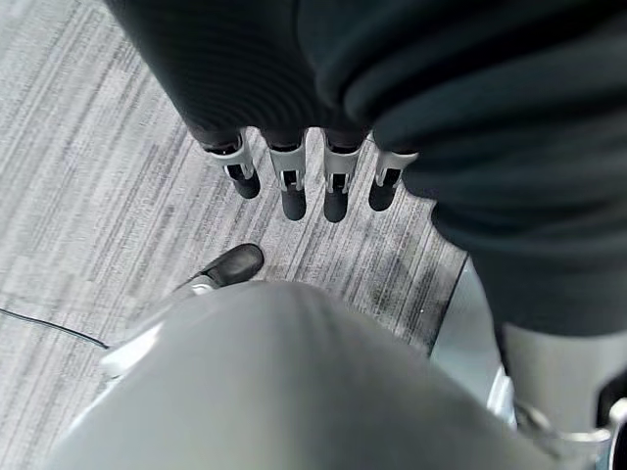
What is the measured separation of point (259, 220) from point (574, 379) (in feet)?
1.578

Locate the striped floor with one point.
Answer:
[119, 195]

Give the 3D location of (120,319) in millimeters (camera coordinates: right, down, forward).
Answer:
(-320, 106, 487)

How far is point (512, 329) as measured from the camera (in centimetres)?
9.0

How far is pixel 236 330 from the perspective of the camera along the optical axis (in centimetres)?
19.7

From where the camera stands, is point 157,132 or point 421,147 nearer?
point 421,147

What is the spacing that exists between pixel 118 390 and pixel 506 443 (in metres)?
0.200

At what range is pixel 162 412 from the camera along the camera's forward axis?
14.8cm

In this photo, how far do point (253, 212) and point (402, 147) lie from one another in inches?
19.10

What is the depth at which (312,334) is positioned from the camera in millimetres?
186

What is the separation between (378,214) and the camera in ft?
1.820

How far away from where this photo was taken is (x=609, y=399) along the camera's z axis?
94mm

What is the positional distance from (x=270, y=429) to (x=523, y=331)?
4.02 inches

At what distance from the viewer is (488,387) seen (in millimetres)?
376

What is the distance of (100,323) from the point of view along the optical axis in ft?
1.586

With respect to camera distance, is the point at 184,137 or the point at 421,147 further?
the point at 184,137

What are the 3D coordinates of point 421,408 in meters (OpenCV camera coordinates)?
(0.044, 0.067, 0.132)

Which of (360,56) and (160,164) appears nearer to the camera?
(360,56)
